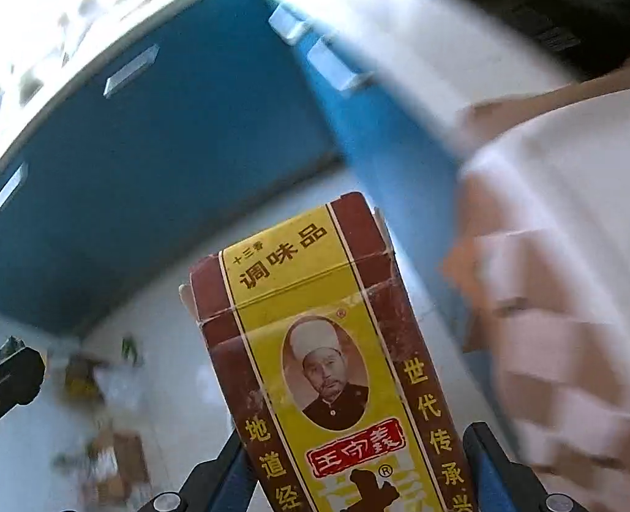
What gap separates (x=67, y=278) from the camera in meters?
1.02

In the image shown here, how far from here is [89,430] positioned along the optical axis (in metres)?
1.07

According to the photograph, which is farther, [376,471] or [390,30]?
[390,30]

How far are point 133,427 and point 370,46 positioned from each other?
124.3 centimetres

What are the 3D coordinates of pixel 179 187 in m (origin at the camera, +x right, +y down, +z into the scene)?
(-0.373, -0.198, 0.990)

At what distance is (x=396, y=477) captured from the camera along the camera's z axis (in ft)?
0.28

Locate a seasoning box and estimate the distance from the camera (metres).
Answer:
(347,417), 0.090 metres

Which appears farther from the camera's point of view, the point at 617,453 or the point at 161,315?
the point at 161,315

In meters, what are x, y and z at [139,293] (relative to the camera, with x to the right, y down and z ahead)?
(-0.643, 0.113, 1.276)

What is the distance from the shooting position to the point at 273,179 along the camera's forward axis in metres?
1.13

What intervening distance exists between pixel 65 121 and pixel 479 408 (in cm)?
114.8

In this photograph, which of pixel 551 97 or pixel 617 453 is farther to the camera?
pixel 551 97

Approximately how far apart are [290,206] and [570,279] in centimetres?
105.7

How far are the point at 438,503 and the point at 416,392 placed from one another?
0.105 ft

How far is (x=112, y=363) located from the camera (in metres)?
1.20

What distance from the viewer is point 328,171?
3.952 ft

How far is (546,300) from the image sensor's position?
0.639 ft

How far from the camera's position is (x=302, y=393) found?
9.3cm
